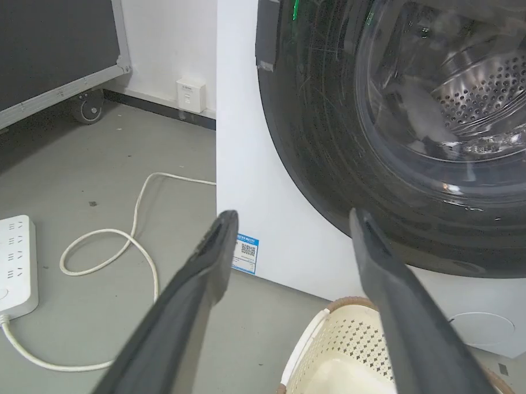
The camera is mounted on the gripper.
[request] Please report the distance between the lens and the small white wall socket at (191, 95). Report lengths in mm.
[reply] About 975 mm.
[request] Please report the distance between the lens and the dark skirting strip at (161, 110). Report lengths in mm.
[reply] About 1081 mm.
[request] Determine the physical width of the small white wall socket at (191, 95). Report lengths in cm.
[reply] 10.9 cm or so.
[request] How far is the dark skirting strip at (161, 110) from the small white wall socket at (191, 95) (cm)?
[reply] 19.0 cm
